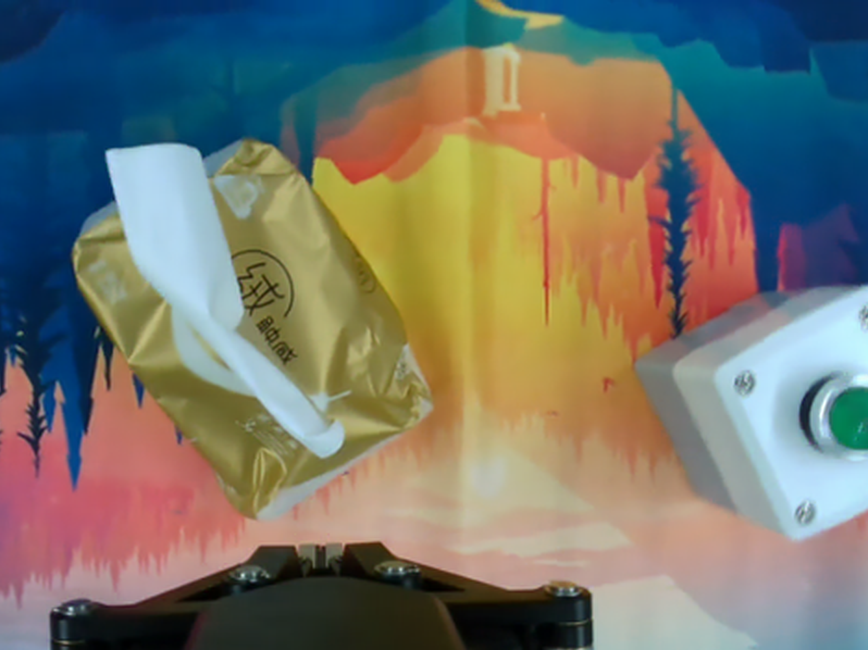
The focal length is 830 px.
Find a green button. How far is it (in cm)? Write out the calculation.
Location: (861, 413)
Endpoints: (860, 387), (860, 450)
Span in the image = 450 - 387 = 63 px
True span ≈ 2.2 cm
Depth = focal length * true span / span in the image = 830 * 2.2 / 63 = 29.0 cm
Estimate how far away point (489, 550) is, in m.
0.371
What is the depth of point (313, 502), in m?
0.367
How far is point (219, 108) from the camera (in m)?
0.358
